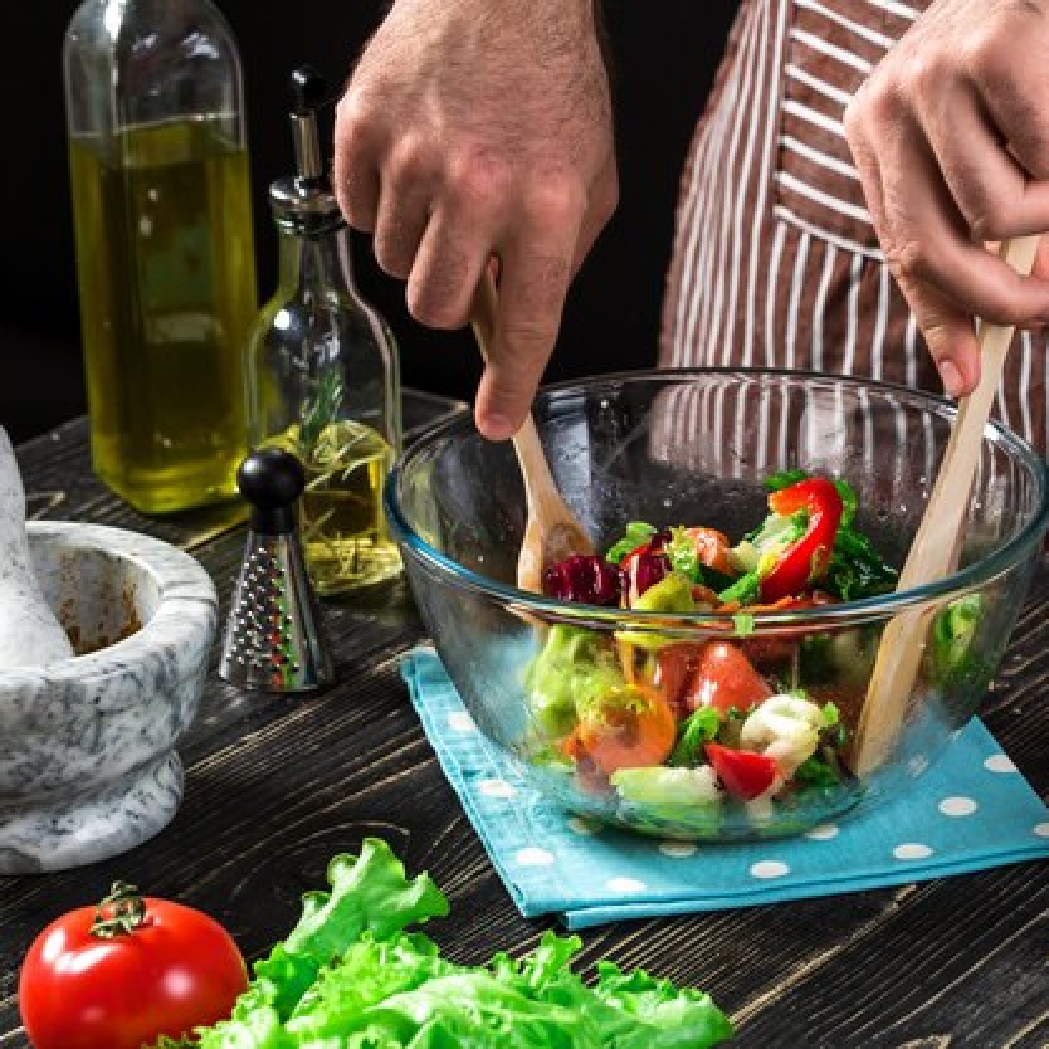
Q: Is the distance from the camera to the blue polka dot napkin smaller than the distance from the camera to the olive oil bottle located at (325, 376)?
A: yes
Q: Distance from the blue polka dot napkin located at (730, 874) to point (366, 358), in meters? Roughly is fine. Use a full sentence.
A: The estimated distance from the blue polka dot napkin located at (730, 874) to point (366, 358) is 0.4 m.
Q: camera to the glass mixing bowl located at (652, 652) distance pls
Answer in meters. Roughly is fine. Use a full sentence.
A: The distance between the lens and the glass mixing bowl located at (652, 652) is 1.4 m.
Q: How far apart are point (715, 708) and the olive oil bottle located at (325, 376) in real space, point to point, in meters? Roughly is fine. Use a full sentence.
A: The direct distance between point (715, 708) and the olive oil bottle located at (325, 376) works out to 0.4 m.
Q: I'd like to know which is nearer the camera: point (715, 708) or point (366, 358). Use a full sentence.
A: Between point (366, 358) and point (715, 708), the nearer to the camera turns out to be point (715, 708).
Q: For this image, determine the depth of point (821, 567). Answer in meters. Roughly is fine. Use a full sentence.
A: The camera is separated from point (821, 567) by 1.5 m.
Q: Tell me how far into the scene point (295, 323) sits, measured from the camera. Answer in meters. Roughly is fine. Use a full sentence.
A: Measured from the camera, point (295, 323) is 1.7 m away.
